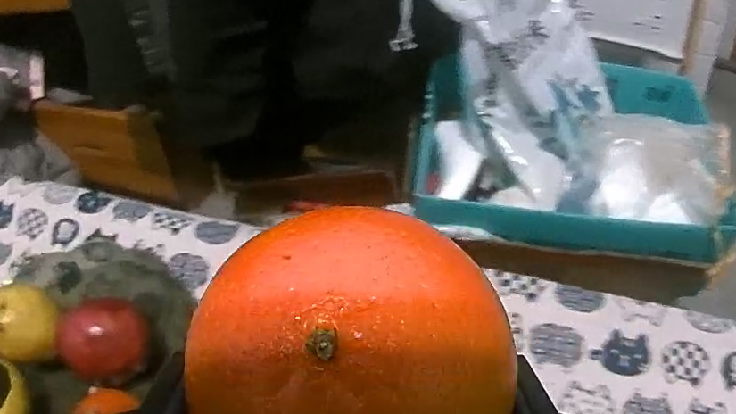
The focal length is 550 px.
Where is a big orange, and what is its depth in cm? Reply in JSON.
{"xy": [350, 383], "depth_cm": 8.8}
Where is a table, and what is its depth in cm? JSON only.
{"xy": [682, 390], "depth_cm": 34.1}
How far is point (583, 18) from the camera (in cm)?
64.6
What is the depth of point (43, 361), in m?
0.377
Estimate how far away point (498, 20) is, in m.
0.489
